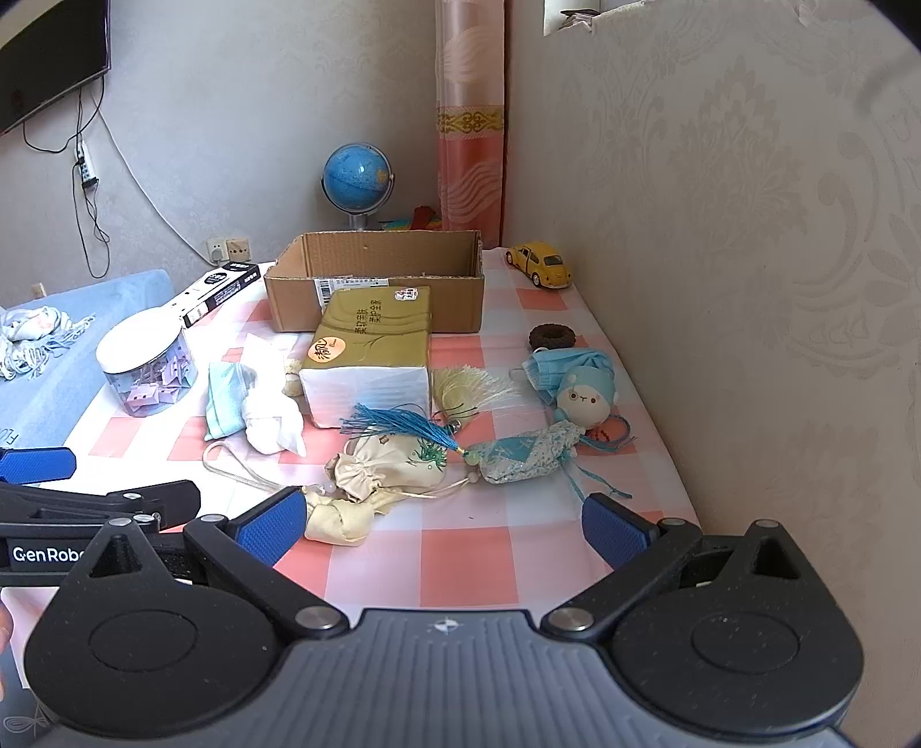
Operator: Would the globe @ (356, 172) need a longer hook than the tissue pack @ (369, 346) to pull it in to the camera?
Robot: yes
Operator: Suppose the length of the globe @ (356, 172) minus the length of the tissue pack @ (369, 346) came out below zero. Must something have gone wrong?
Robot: yes
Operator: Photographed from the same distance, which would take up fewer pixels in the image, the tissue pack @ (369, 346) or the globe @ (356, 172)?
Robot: the tissue pack
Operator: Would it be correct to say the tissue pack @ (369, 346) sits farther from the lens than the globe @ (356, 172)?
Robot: no
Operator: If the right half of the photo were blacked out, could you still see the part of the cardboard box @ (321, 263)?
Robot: yes
